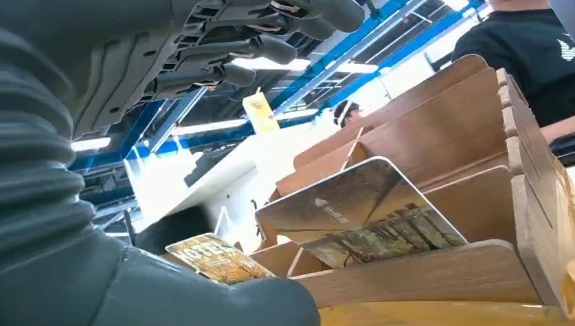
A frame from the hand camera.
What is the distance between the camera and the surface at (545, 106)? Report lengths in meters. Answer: 0.558
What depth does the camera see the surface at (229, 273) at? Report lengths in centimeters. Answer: 15.2
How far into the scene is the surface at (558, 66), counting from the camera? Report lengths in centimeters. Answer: 54.4
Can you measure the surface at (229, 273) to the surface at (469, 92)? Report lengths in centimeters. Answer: 17.9
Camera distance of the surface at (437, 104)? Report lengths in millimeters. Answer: 194
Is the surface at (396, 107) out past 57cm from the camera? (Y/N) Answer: N.
